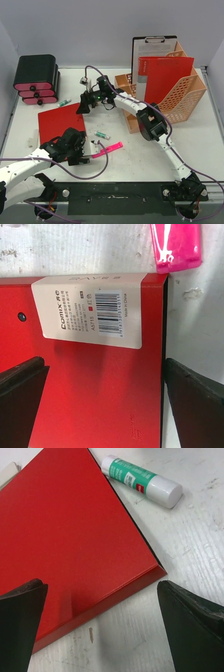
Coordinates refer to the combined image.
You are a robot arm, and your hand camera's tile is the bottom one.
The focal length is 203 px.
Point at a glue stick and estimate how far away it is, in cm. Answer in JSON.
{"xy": [140, 480], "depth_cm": 17.0}
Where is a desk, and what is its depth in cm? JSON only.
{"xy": [212, 541], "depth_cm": 14.6}
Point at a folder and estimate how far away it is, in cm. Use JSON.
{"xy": [39, 536], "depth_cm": 21.5}
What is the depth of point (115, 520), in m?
0.173
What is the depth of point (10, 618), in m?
0.095
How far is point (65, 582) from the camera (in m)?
0.179
